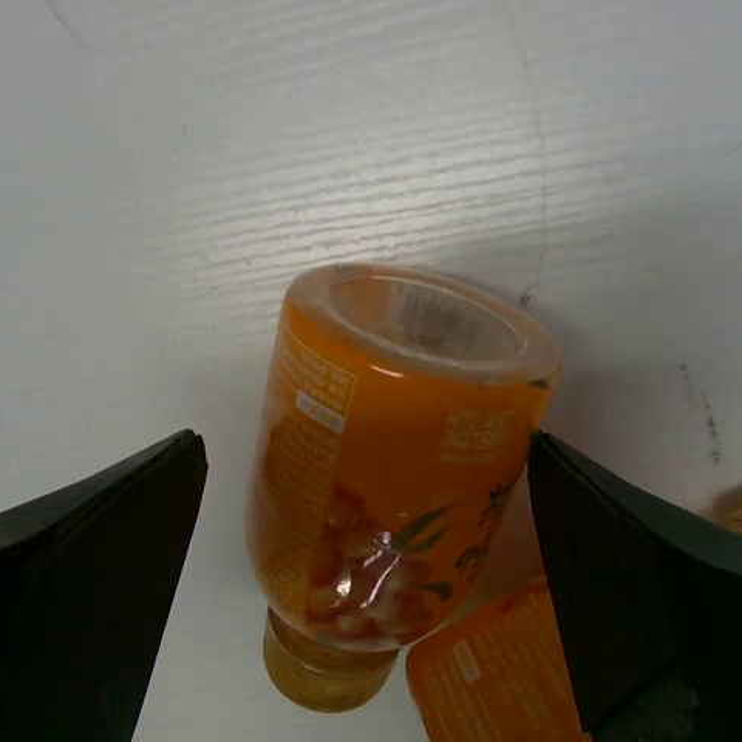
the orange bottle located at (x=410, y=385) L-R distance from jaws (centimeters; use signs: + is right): 1.0
